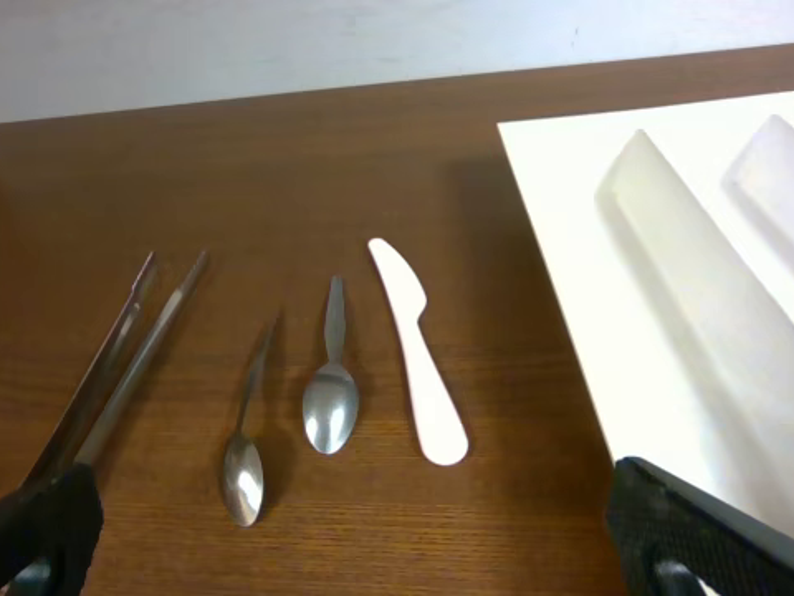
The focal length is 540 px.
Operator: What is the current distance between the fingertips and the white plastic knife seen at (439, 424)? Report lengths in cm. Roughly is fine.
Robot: 18 cm
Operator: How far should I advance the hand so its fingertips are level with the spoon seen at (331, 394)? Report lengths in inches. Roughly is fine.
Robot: 6 in
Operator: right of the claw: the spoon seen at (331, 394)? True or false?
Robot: false
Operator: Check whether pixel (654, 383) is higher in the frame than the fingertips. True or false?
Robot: true
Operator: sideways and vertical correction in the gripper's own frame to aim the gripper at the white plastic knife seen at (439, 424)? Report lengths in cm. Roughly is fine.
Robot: right by 4 cm / down by 10 cm
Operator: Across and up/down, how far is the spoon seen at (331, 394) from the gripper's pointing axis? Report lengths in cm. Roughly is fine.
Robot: left by 1 cm / down by 9 cm
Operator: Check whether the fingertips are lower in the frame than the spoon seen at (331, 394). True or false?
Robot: true
